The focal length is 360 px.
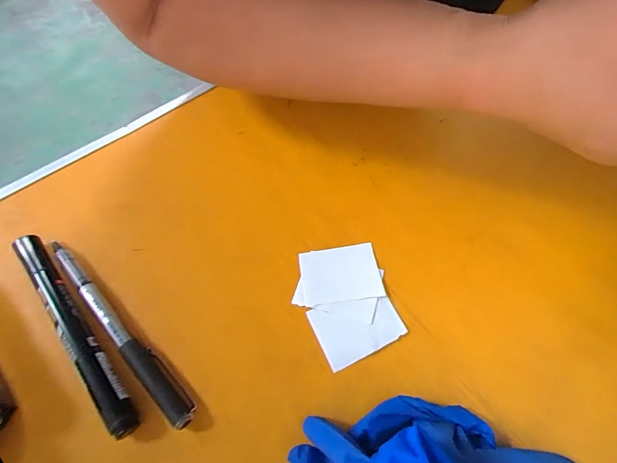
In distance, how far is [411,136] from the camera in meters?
0.290

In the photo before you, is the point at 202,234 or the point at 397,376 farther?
the point at 202,234

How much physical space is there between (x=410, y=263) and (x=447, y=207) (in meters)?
0.055

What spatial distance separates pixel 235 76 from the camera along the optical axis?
0.731 ft

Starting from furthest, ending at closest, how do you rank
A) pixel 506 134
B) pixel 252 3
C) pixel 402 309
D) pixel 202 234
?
pixel 506 134
pixel 202 234
pixel 402 309
pixel 252 3

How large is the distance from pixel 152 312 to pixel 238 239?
72 millimetres

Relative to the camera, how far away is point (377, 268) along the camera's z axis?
0.241 m

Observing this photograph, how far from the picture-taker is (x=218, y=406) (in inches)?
8.05

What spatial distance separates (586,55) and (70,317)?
278 mm

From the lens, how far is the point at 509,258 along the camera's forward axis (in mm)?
241

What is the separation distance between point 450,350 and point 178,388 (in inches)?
6.36

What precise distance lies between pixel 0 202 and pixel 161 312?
0.142m

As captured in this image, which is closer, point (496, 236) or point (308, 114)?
point (496, 236)

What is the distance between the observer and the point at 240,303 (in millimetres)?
234

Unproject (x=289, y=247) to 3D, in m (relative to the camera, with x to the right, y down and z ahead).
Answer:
(-0.013, 0.011, 0.250)

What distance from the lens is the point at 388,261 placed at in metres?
0.243

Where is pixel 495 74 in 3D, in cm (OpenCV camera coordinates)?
(7.8, -6.6, 15.1)

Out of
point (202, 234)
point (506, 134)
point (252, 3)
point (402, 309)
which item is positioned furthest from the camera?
point (506, 134)

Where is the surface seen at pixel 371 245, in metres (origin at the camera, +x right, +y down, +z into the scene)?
(0.043, 0.010, 0.248)

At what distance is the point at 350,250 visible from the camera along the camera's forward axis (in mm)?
247

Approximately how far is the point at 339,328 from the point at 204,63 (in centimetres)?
18.2

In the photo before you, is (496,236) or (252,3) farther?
(496,236)

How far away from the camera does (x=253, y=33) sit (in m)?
0.200
